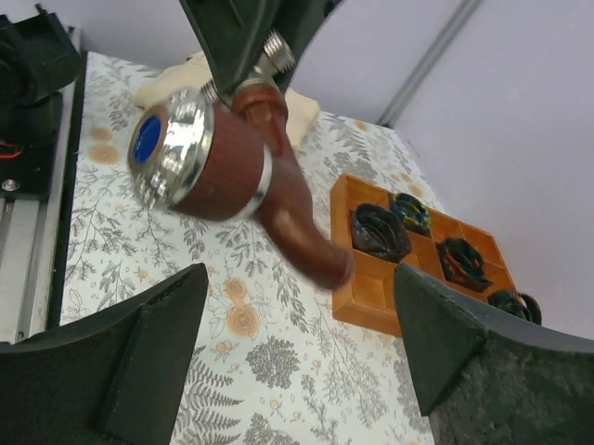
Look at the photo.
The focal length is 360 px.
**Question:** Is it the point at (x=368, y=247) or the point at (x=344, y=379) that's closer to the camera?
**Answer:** point at (x=344, y=379)

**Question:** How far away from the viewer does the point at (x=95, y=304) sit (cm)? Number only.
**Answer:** 35.9

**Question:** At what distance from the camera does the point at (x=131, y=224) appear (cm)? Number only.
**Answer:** 43.3

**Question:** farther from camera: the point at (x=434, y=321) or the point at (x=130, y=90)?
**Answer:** point at (x=130, y=90)

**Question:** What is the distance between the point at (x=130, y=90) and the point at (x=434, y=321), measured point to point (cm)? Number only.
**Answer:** 63.1

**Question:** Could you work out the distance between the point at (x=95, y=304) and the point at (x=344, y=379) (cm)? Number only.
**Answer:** 28.5

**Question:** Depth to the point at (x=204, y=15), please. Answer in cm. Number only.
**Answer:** 18.5

